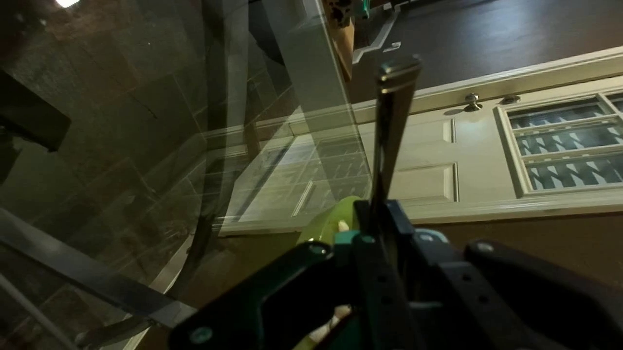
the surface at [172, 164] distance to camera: 110.0 centimetres
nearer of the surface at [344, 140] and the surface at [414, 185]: the surface at [344, 140]
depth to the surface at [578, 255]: 64.7 centimetres
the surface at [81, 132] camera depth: 85.5 centimetres
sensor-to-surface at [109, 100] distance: 92.8 centimetres
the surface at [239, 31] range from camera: 27.8 centimetres
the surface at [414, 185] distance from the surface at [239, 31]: 92.2 centimetres
